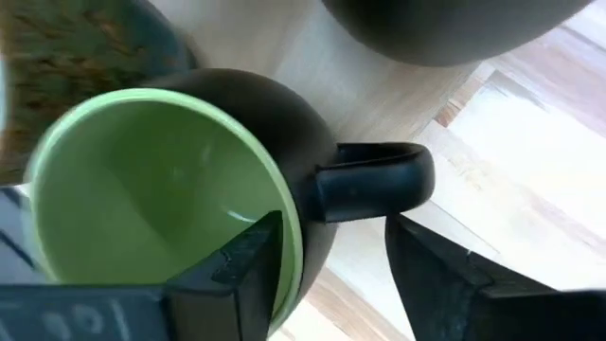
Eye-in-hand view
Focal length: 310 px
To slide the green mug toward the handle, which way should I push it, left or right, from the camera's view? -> right
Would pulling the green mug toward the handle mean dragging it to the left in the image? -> no
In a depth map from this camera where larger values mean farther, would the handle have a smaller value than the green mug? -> yes
